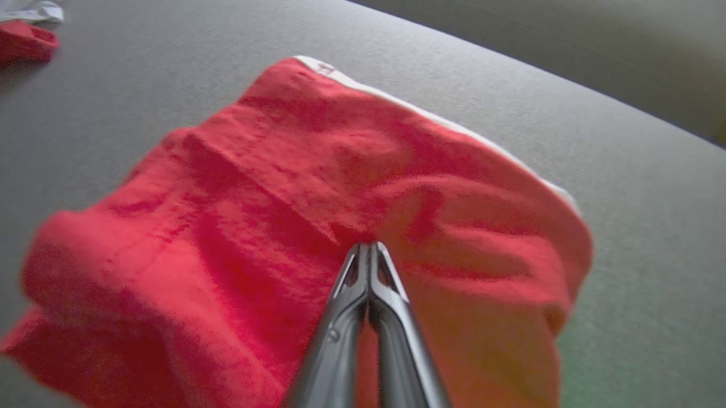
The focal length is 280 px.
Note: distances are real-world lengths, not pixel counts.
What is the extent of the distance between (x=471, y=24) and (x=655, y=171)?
297mm

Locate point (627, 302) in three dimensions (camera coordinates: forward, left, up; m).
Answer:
(0.126, -0.123, -0.035)

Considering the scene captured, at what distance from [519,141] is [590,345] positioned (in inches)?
4.99

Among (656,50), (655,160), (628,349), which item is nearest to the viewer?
(628,349)

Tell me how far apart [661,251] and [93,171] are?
13.03 inches

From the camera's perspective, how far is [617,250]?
14.0 centimetres

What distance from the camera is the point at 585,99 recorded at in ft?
0.684

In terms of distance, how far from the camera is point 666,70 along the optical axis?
0.288 meters

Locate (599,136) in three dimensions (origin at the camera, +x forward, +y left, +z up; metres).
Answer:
(0.185, -0.160, 0.062)

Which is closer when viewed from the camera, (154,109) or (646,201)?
(646,201)

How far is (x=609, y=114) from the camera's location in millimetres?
199

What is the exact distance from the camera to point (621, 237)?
0.470ft

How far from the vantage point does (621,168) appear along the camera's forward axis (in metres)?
0.168

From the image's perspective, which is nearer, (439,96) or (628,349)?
(628,349)

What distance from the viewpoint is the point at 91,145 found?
171 mm

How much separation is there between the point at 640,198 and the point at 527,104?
0.322 feet

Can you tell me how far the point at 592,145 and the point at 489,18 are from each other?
0.264 meters

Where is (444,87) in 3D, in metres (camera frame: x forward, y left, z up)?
(0.218, -0.064, 0.110)

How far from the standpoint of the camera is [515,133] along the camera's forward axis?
188 mm

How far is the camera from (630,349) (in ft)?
0.379

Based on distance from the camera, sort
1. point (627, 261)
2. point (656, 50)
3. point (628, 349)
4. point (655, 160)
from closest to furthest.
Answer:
point (628, 349) < point (627, 261) < point (655, 160) < point (656, 50)

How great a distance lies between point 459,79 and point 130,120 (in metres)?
0.241

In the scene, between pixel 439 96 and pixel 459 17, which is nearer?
pixel 439 96
